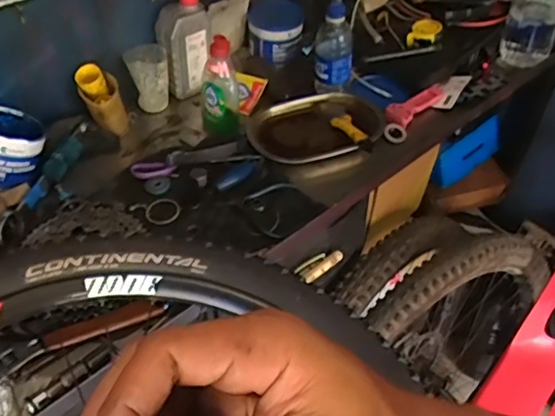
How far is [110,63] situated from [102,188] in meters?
0.219

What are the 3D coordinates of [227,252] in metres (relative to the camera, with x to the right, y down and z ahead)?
(-0.060, 0.052, 0.673)

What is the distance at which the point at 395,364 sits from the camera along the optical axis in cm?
64.1

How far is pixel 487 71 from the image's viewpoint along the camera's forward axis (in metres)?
1.062

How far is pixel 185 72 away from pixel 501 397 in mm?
859

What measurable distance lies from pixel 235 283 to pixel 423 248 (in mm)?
484

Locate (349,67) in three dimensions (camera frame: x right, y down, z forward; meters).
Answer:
(0.126, -0.247, 0.999)

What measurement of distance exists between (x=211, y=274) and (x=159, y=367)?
1.533 ft

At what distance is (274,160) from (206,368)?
0.702 m

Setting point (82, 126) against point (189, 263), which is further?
point (82, 126)

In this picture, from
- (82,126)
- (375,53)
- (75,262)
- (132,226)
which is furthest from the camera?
(375,53)

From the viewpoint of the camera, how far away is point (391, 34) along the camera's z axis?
42.84 inches

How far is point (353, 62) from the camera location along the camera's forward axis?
3.370ft

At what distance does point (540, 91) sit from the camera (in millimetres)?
1199

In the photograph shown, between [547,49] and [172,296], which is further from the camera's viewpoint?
[547,49]

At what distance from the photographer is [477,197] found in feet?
4.606

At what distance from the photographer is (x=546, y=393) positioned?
1.117 metres

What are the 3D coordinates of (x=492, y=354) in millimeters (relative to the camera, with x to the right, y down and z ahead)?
(534, 366, 1424)

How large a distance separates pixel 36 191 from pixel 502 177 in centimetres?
106.2

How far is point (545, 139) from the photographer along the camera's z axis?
1292 mm

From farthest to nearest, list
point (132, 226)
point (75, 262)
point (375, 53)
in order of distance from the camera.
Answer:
point (375, 53), point (132, 226), point (75, 262)

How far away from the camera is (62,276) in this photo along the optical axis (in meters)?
0.624

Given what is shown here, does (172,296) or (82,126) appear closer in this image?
(172,296)
